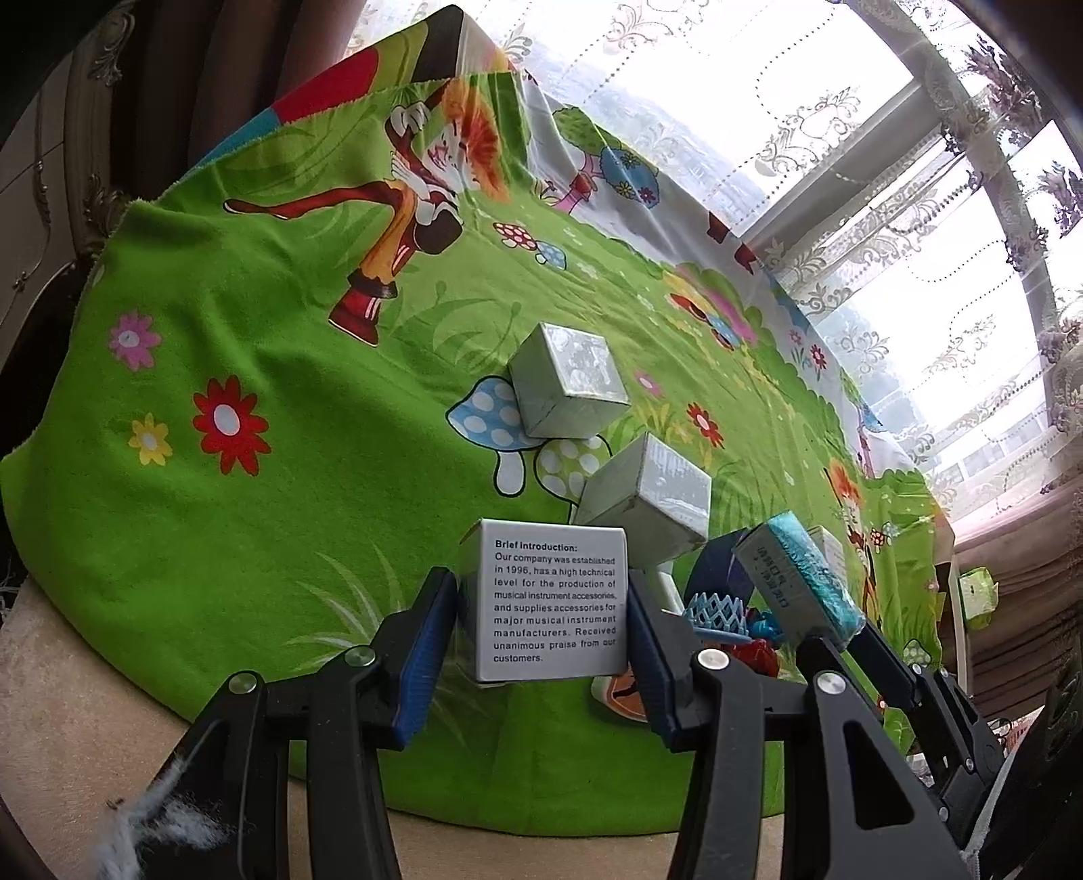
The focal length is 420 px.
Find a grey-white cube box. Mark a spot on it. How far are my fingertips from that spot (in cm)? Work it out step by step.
Where the fingertips would meet: pixel (533, 576), depth ≈ 13.1 cm
Grey-white cube box: pixel (569, 389), depth ≈ 17.0 cm
Ahead = object depth - fingertip depth = 17.0 - 13.1 = 3.9 cm
Right of the fingertips ≈ 1.5 cm
Down from the fingertips ≈ -6.7 cm
Total distance = √(ahead² + right² + down²) = √(3.9² + 1.5² + (-6.7)²) = 7.9 cm
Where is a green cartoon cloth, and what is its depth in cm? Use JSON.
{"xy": [279, 423], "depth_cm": 13.2}
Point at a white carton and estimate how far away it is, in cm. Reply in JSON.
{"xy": [543, 594], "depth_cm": 9.8}
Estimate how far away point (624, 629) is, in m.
0.100
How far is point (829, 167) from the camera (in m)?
0.354
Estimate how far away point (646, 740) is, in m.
0.150
